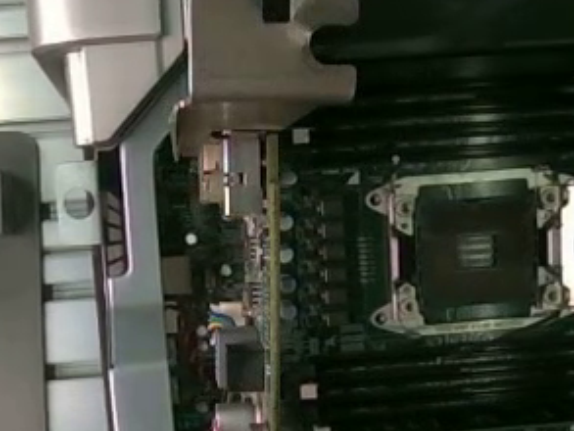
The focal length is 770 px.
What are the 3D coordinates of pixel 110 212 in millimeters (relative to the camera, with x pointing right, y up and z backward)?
(-52, 1, -225)

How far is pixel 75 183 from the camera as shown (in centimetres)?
37.0

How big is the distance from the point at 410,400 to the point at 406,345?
0.03 m

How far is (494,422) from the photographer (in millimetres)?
374

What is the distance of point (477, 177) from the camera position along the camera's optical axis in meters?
0.38

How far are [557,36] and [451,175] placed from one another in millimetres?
72

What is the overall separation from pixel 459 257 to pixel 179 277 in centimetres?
13.7

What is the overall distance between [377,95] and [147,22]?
0.18 meters

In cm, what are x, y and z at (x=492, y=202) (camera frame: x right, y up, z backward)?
(9.5, 0.5, -38.1)

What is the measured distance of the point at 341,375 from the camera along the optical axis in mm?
367

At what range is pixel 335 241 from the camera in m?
0.37

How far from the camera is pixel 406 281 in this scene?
0.37m

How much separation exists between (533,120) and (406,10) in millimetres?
135

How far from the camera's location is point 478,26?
31.9 cm

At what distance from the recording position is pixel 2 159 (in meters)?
0.36

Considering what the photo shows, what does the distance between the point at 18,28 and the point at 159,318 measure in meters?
0.21

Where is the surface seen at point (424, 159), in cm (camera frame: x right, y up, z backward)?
(6.3, 2.5, -37.7)

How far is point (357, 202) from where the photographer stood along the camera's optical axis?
37.2cm
